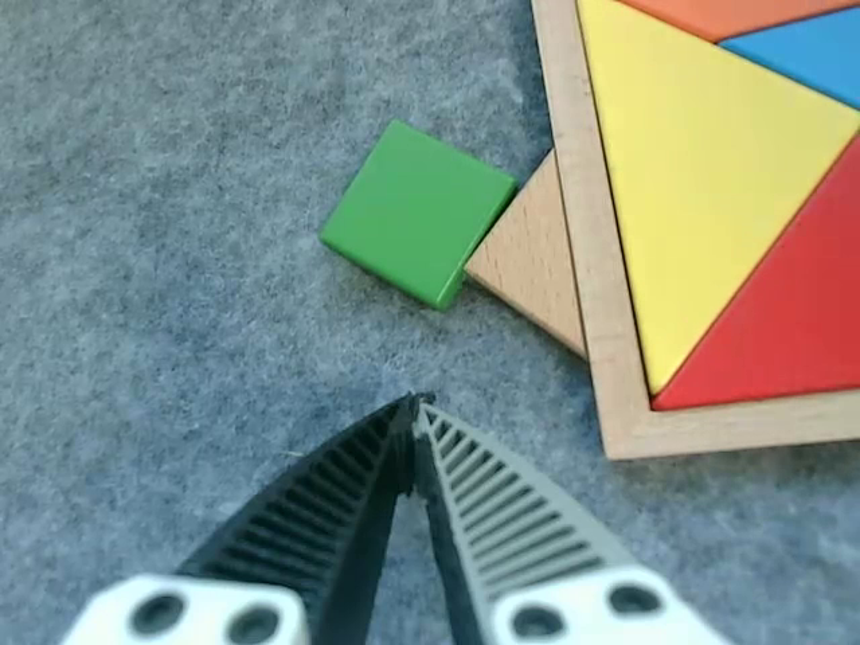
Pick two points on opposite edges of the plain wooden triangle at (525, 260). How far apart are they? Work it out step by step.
Actual size ≈ 2.4 cm
Edges: (467, 270), (570, 253)
Apparent size = sqrt((570 - 467)^2 + (270 - 253)^2) = 104 px
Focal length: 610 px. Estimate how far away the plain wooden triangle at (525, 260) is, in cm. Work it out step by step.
Distance from the camera = focal length * actual size / apparent size = 610 * 2.4 / 104 = 14.1 cm
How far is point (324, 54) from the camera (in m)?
0.173
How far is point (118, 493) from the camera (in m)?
0.165
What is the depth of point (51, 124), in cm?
19.8
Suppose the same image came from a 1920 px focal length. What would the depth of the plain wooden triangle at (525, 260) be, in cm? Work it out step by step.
Distance from the camera = focal length * actual size / apparent size = 1920 * 2.4 / 104 = 44.3 cm
